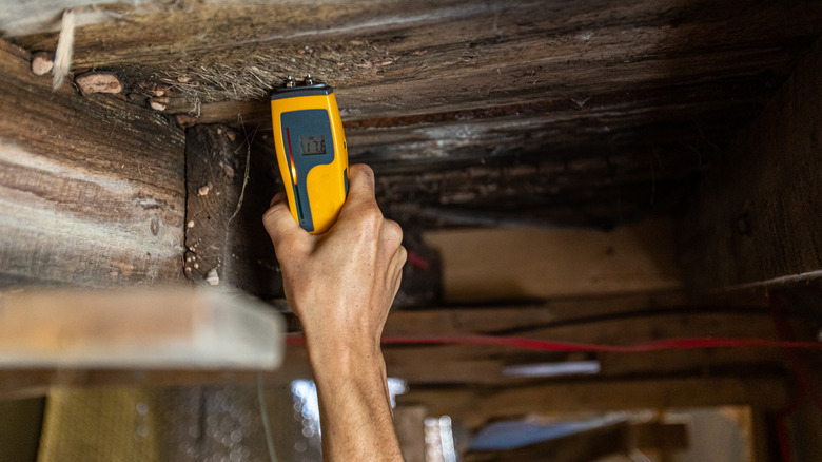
> How wide is the yellow moisture meter at <311, 152>, so I know how far to open the claw?
Options: 0.143 m | 0.030 m | 0.014 m | 0.066 m
0.066 m
> What is the real-world size of the meter top cap at its longest?
Options: 0.056 m | 0.233 m | 0.114 m | 0.473 m
0.056 m
> depth of the yellow moisture meter at <311, 152>
Options: 0.643 m | 1.028 m
0.643 m
